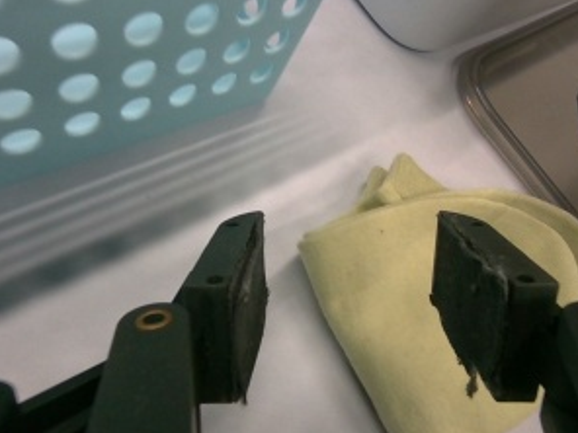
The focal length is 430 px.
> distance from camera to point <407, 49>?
218 millimeters
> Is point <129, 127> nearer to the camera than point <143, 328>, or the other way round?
Point <143, 328>
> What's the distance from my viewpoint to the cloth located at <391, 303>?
128 millimeters
